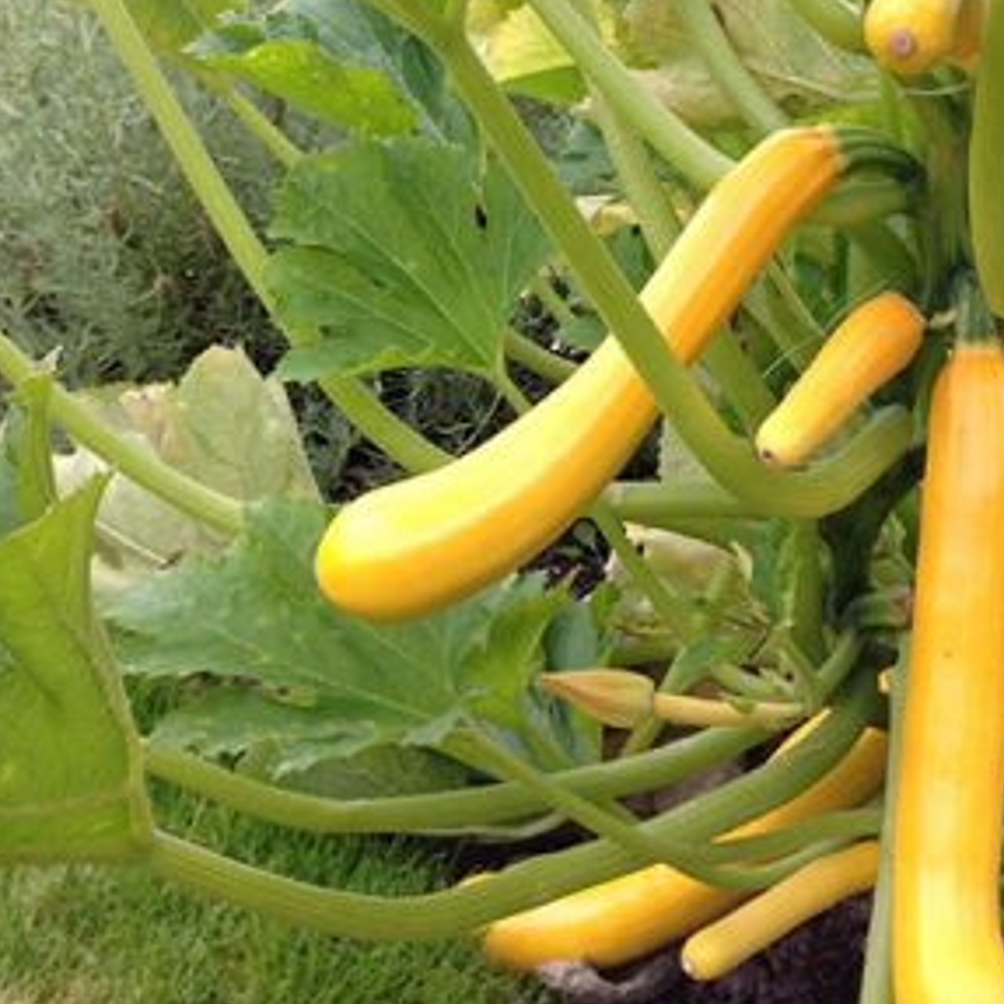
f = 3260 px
Distance of the green stem at [512, 879] from the lens (mm)? Return JSON.
=> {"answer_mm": 1182}
Guess how far the yellow squash at [963, 722] is from the lens. (in mm) Return JSON.
=> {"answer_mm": 1084}
Let me know the depth of the large green leaf at [323, 652]. (in mm) Return JSON.
=> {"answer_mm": 1185}
What depth would a depth sensor at the camera report for the spot at pixel [974, 309] (mm)? Return JSON.
=> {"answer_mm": 1166}
